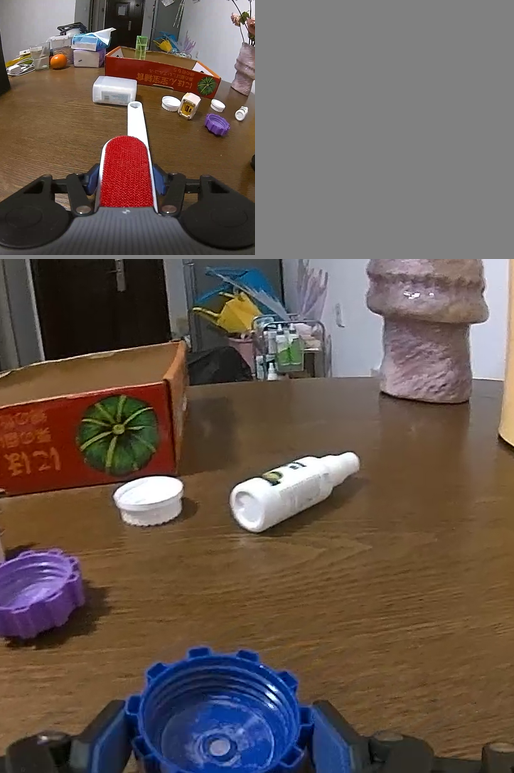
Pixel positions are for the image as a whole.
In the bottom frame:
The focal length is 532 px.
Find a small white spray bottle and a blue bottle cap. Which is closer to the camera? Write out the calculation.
Small white spray bottle: at (295, 490), depth: about 28.6 cm
Blue bottle cap: at (218, 740), depth: about 13.9 cm
Depths: 13.9 < 28.6
Closer to the camera: blue bottle cap
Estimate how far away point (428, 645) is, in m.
0.204
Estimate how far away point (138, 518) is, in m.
0.306
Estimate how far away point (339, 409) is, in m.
0.494
